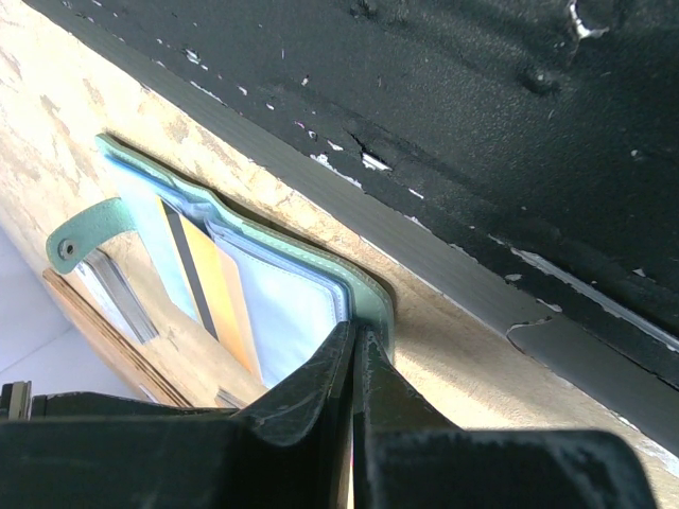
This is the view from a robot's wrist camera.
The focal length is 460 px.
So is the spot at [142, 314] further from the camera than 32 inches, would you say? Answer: nope
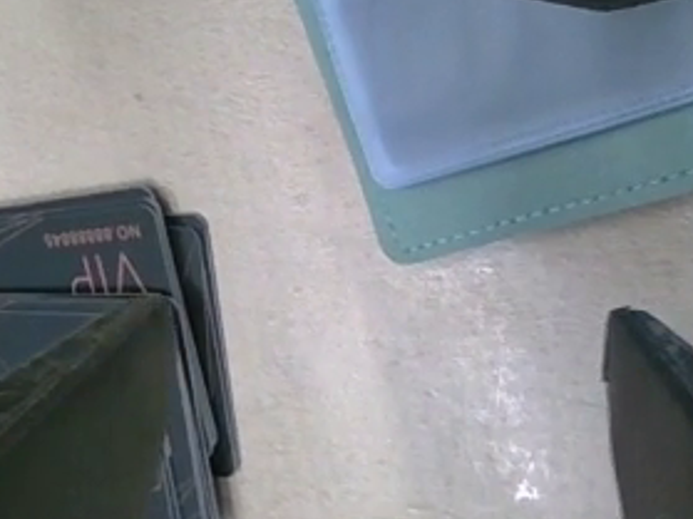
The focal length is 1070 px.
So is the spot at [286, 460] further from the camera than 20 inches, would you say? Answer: nope
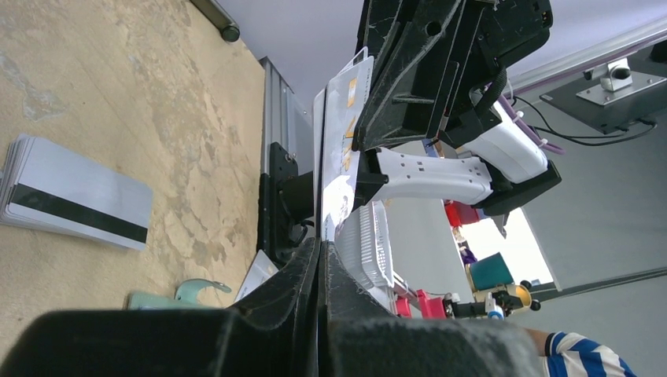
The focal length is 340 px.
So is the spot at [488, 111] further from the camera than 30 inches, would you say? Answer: nope
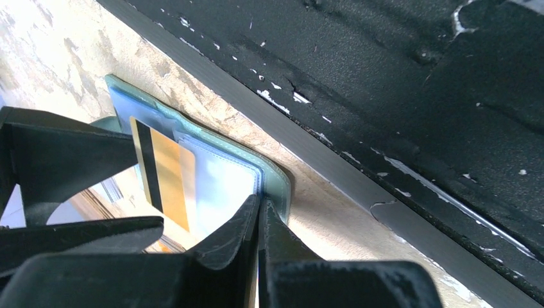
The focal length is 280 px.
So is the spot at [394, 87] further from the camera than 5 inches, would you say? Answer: nope
